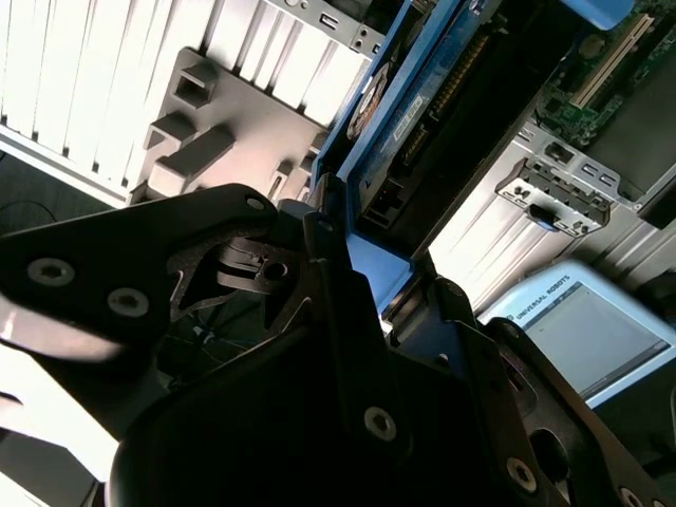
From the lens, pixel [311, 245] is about 10.8 centimeters away.
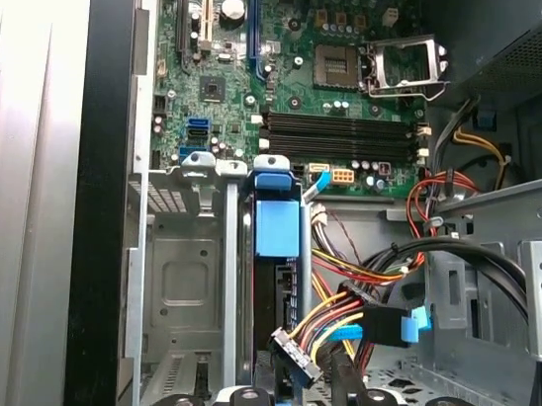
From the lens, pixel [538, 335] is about 19.5 centimeters away.
